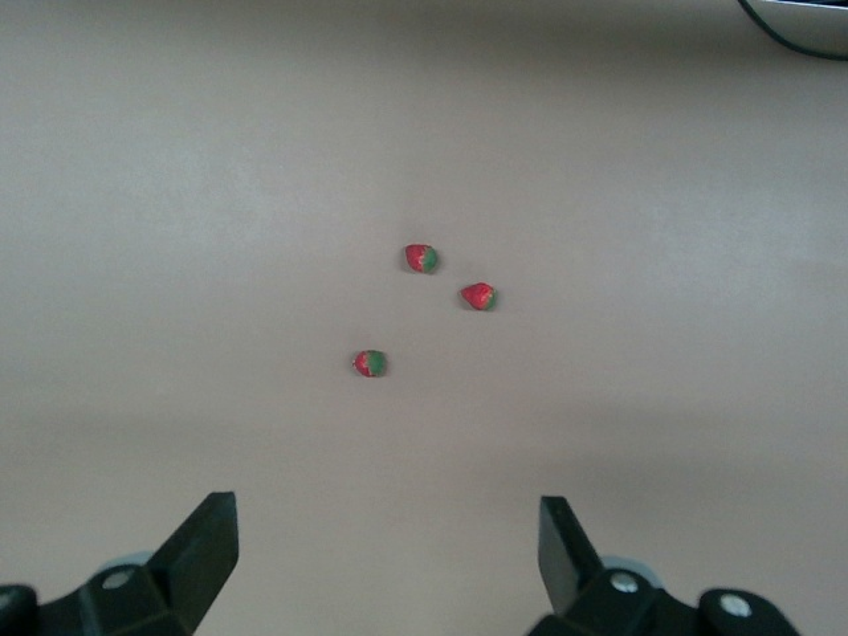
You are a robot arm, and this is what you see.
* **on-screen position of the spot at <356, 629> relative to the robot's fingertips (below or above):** below
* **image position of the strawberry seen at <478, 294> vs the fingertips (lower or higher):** higher
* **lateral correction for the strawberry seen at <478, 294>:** right
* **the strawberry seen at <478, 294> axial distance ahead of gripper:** 17.0 inches
